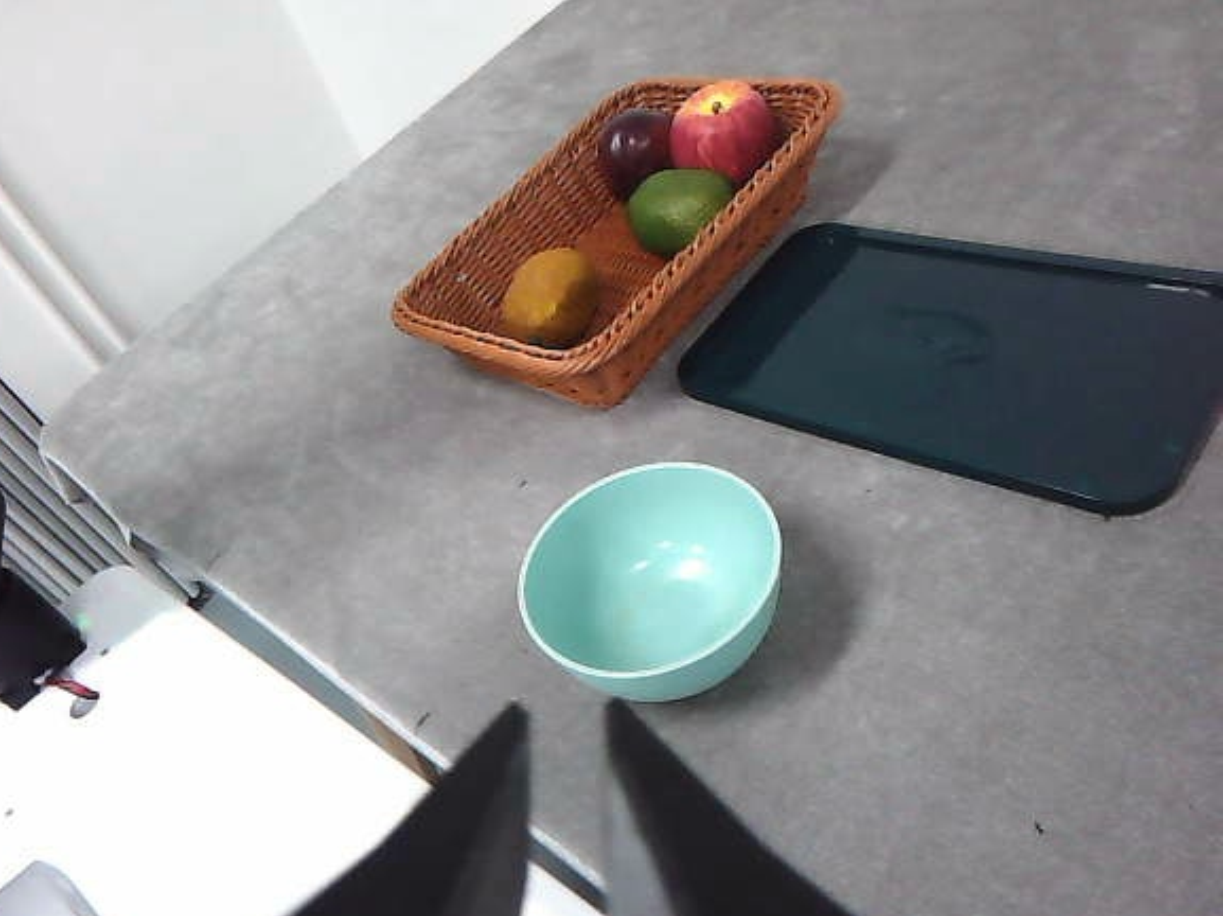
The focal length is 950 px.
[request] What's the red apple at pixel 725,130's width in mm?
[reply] 67 millimetres
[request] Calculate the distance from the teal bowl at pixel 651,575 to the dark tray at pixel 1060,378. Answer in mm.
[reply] 224 millimetres
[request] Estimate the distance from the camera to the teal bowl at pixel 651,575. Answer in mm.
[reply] 475 millimetres
